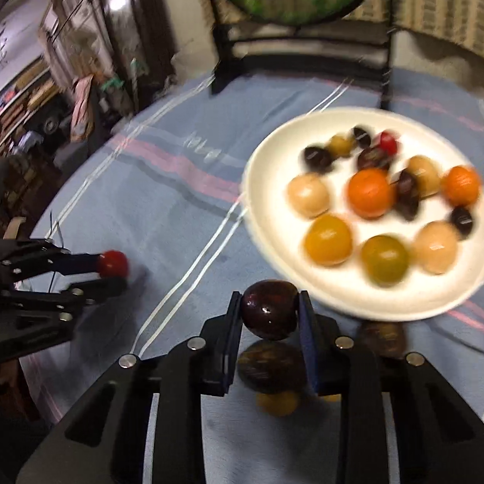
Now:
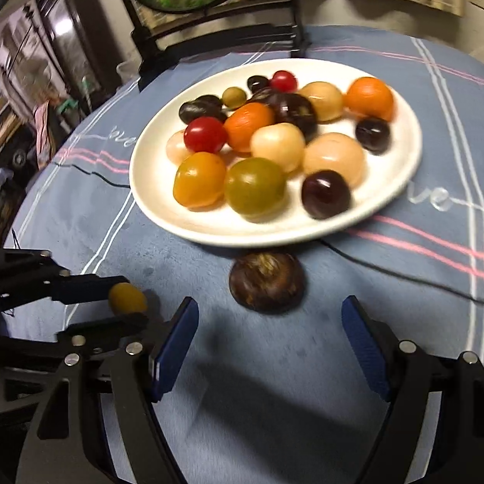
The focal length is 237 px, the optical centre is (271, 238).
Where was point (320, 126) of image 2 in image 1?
[421, 203]
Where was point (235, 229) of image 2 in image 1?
[362, 298]
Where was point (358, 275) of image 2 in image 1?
[438, 341]
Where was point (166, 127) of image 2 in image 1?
[271, 158]
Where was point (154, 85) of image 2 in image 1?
[227, 94]
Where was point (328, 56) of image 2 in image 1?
[414, 112]
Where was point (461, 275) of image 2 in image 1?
out of view
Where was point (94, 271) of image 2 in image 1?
[180, 302]
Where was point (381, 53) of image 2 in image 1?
[458, 117]
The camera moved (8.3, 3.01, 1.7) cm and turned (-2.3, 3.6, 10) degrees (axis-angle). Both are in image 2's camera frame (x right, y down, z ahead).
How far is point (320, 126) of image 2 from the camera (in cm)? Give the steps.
Same point in image 1: (421, 203)
Lens distortion: too large to triangulate
Depth ≈ 19.8 cm
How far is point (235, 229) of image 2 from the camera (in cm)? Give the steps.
Same point in image 1: (362, 298)
Lens distortion: too large to triangulate
Depth ≈ 15.2 cm
